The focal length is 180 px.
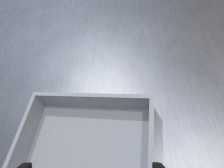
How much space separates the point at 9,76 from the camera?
280mm

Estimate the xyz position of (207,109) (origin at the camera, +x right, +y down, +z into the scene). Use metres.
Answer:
(0.101, 0.027, 0.197)

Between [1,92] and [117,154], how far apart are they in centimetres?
19.3

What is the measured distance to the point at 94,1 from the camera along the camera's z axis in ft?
1.148

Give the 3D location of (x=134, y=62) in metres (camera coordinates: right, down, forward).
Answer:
(0.030, -0.029, 0.250)

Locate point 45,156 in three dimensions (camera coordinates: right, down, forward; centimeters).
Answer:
(-7.2, 7.8, 19.7)

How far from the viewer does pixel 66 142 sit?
0.661 ft

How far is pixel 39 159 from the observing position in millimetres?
196

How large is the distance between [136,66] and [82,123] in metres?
0.103

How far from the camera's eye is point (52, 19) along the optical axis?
13.48 inches

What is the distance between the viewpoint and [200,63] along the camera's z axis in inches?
9.07

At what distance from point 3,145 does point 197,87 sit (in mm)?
237

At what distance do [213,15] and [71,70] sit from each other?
0.221m

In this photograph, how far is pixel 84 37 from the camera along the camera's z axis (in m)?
0.299

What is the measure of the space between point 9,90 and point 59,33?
12.5 centimetres

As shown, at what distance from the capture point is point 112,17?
12.35 inches

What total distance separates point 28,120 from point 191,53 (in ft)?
0.703

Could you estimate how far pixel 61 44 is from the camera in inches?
11.75
